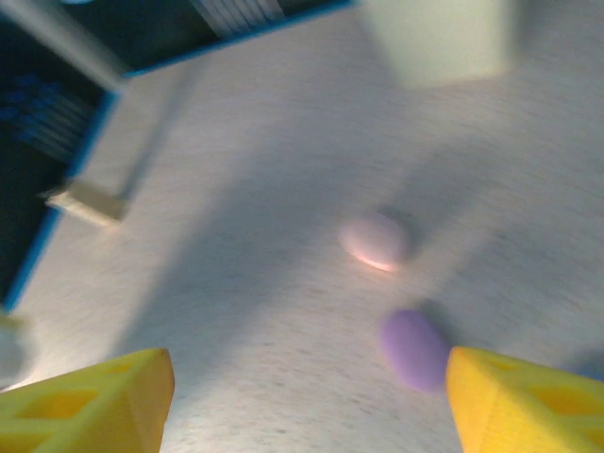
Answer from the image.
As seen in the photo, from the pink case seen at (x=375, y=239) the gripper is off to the left.
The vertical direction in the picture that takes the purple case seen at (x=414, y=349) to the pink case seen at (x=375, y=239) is up.
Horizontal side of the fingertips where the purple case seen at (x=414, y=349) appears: right
